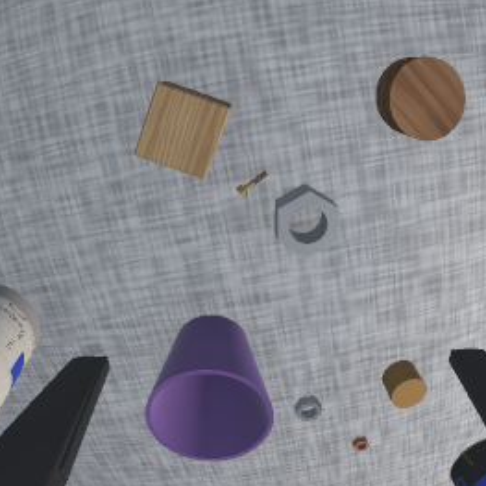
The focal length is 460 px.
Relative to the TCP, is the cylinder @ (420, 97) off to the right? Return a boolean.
True

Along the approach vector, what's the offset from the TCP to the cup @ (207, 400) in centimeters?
16.0 cm.

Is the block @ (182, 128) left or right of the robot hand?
Left.

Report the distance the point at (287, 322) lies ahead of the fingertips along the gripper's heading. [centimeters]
19.6 cm.

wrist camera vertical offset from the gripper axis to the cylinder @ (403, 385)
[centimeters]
Down 16.5 cm.

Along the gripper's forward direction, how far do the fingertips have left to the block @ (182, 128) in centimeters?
15.6 cm.

